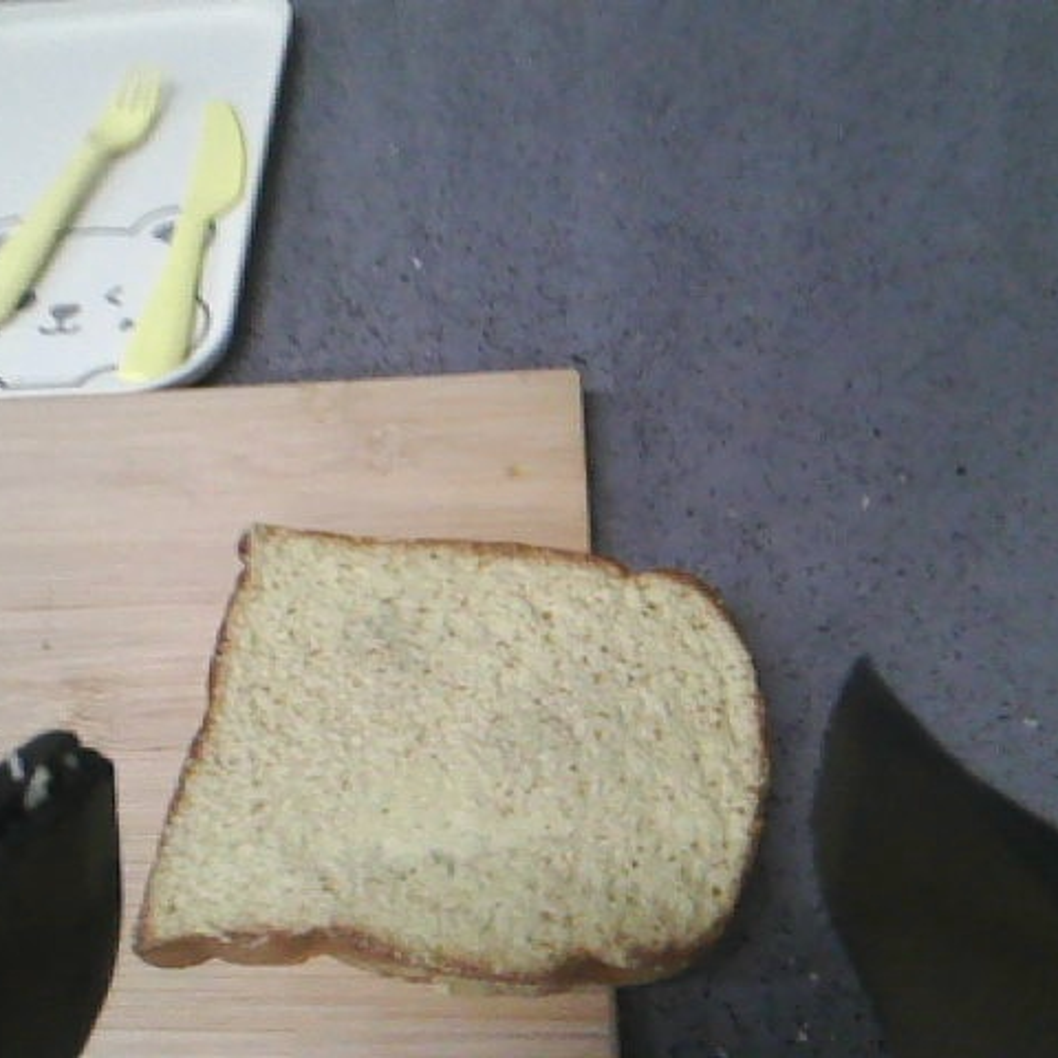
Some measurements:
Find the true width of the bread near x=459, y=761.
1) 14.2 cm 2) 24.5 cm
1)
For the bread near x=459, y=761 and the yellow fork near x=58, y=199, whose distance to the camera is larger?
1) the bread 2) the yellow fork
2)
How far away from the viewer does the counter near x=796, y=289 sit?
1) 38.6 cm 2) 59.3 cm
1)
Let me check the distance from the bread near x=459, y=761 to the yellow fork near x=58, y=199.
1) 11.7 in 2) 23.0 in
1)
